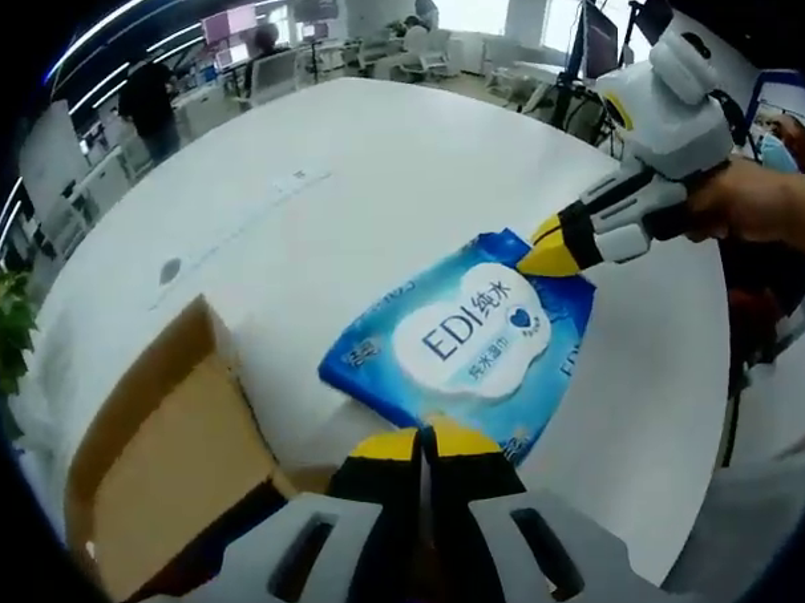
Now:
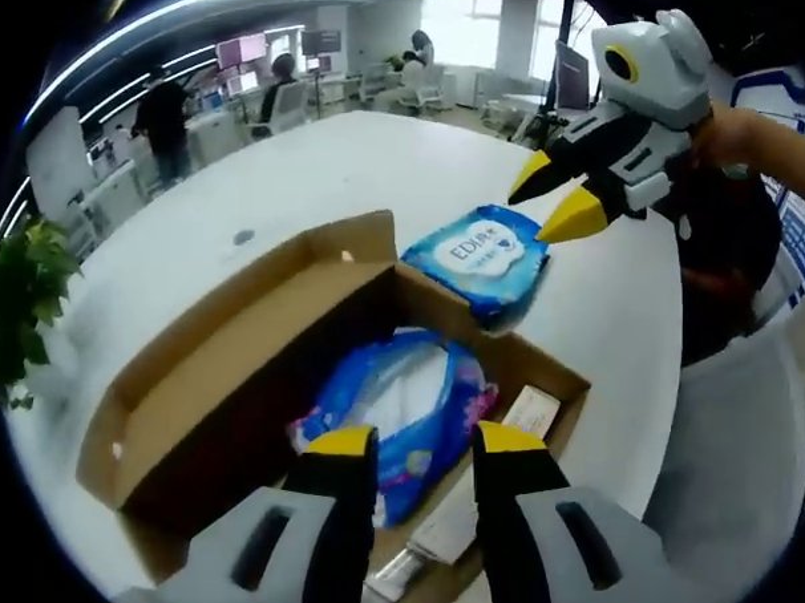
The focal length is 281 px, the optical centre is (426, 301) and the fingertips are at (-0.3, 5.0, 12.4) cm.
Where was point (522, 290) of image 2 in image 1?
[542, 418]
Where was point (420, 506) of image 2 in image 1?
out of view
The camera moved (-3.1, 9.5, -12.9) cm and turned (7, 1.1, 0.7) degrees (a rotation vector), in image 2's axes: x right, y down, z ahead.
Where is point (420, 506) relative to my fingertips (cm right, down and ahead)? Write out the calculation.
Match in image 1: out of view, so can't triangulate
Estimated depth ≈ 15.7 cm
Right of the camera ≈ -0.4 cm
Down from the camera ≈ 14.2 cm
From the fingertips = (right, down, depth) - fingertips = (-0.4, 14.2, 15.7) - (-0.3, 5.0, 12.4) = (-0.1, 9.2, 3.3) cm
Between the fingers? no
